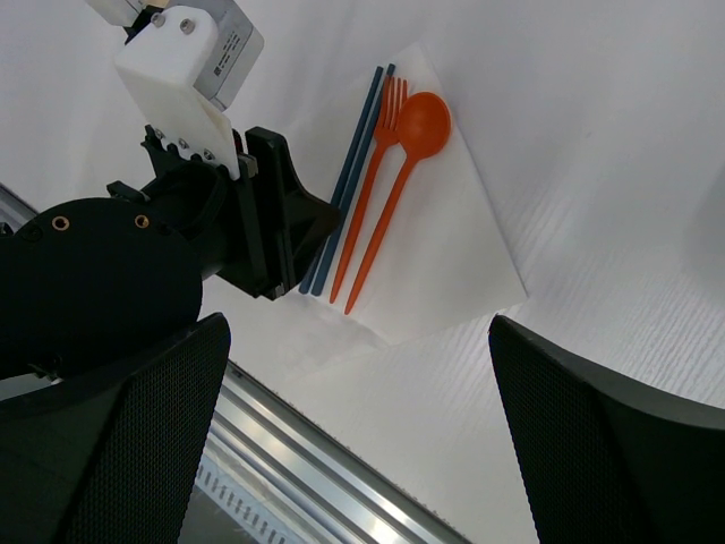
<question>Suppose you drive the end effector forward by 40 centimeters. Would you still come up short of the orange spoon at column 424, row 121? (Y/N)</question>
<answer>N</answer>
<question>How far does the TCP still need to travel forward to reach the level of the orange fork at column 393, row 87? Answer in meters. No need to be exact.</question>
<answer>0.23 meters along the approach axis.</answer>
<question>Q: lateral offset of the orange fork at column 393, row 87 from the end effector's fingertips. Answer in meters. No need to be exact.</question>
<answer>I'd say 0.02 meters right.</answer>
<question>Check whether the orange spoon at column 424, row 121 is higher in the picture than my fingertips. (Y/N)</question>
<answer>Y.</answer>
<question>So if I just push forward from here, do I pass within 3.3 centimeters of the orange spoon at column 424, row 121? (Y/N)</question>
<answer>N</answer>
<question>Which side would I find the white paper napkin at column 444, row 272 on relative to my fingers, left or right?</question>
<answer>Right, I think.</answer>
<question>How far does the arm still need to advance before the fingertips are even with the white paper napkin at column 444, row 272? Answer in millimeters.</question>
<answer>The white paper napkin at column 444, row 272 is 125 millimeters ahead.</answer>
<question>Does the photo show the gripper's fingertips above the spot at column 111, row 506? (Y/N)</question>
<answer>Y.</answer>
